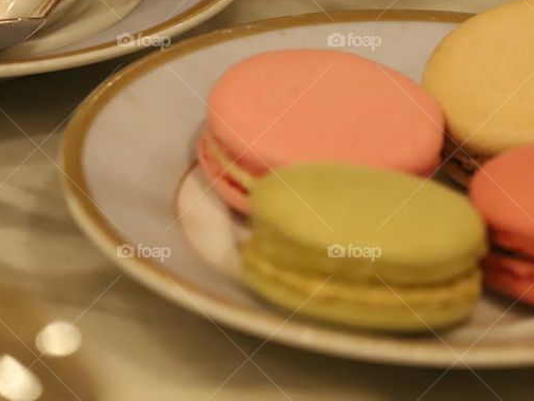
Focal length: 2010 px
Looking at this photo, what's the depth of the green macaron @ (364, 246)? Looking through the camera, the green macaron @ (364, 246) is about 369 millimeters away.
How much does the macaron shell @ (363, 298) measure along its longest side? The maximum extent of the macaron shell @ (363, 298) is roughly 42 millimeters.
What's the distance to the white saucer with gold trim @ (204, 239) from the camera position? The distance between the lens and the white saucer with gold trim @ (204, 239) is 407 millimeters.
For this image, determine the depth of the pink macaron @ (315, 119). The pink macaron @ (315, 119) has a depth from the camera of 413 millimeters.
